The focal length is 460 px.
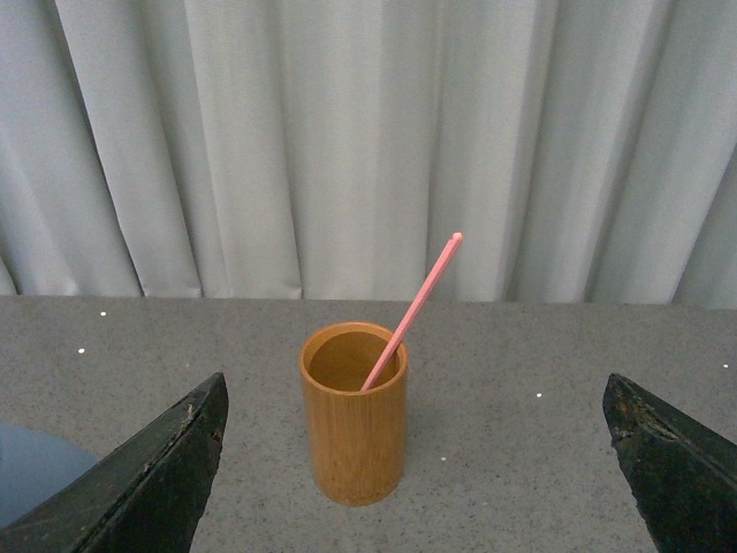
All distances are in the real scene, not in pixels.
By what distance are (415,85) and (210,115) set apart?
8.89 inches

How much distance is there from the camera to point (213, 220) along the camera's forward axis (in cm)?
59.8

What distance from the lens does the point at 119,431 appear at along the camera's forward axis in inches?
17.45

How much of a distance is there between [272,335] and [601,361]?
1.290 ft

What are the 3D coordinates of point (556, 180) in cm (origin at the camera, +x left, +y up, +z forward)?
(-24.6, 13.3, 59.7)

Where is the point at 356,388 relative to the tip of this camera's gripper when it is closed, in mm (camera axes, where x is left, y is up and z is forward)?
(18, -69, 292)

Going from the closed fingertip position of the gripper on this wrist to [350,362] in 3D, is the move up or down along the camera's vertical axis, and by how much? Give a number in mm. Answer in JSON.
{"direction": "down", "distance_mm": 44}

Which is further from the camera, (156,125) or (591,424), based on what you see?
(156,125)

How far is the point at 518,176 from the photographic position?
560 millimetres

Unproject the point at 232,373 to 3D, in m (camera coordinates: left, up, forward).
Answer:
(0.153, -0.103, 0.512)

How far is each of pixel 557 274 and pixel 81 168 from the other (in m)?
0.633

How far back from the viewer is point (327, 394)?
0.318 m

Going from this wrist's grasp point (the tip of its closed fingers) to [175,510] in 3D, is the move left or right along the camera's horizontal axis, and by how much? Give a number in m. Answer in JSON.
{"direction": "left", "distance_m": 0.041}

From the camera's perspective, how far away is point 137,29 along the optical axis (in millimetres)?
481

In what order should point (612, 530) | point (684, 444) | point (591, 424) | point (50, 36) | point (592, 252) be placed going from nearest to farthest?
point (684, 444) → point (612, 530) → point (591, 424) → point (50, 36) → point (592, 252)

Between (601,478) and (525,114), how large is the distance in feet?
1.256

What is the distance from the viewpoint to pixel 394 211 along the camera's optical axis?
1.864 ft

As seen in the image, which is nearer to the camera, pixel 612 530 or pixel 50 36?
pixel 612 530

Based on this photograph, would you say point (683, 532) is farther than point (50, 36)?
No

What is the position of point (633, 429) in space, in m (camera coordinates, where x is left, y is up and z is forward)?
(-0.052, -0.029, 0.089)

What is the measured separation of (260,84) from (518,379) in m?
0.426

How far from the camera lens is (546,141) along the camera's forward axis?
23.05 inches

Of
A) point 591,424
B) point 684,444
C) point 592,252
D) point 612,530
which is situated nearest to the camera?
point 684,444

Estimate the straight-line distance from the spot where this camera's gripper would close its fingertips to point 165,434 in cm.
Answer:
4.8

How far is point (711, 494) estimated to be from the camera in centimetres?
7.2

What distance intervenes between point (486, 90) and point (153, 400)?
19.58 inches

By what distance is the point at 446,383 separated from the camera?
1.638 ft
